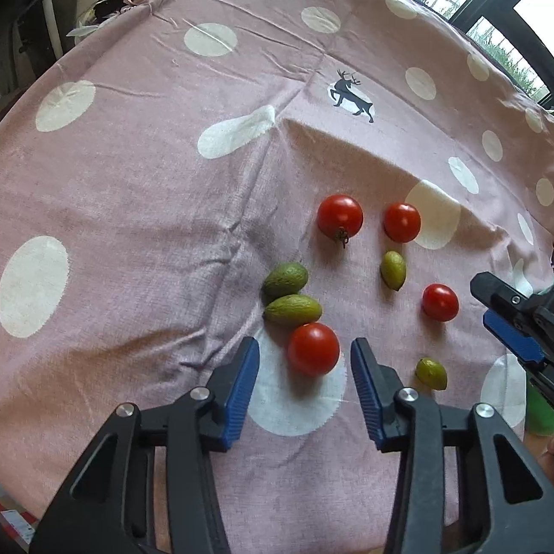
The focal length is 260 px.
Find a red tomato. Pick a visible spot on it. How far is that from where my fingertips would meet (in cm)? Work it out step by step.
Where the fingertips would meet: pixel (308, 347), depth ≈ 13.1 cm
Red tomato: pixel (314, 345), depth ≈ 12.5 cm
Forward = object depth - fingertip depth = 12.5 - 13.1 = -0.6 cm
Right of the fingertips ≈ 0.3 cm
Down from the fingertips ≈ -0.2 cm
Straight-line distance = sqrt(forward^2 + right^2 + down^2) = sqrt((-0.6)^2 + 0.3^2 + (-0.2)^2) = 0.7 cm
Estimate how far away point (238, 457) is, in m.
0.10
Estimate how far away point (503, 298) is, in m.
0.11
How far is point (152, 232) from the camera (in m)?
0.12
